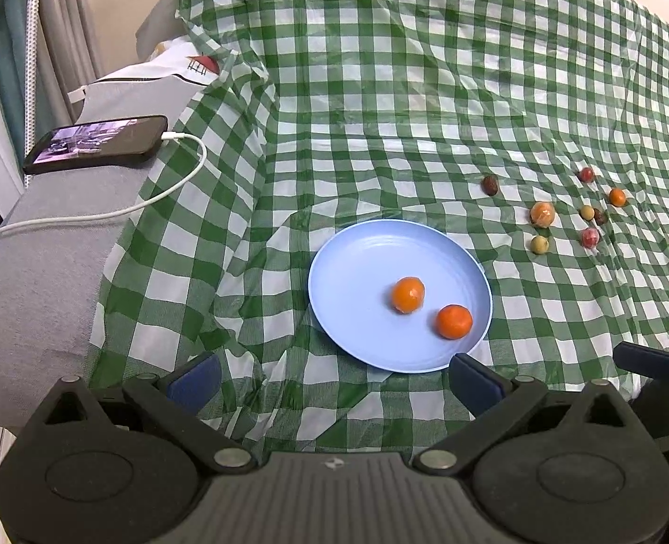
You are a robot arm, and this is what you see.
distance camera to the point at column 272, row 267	39.4 cm.
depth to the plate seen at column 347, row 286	38.0 cm.
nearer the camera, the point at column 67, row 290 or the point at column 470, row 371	The point at column 470, row 371.
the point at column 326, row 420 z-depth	28.3 cm.
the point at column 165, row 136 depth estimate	29.5 cm.
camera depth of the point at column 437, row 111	60.5 cm.
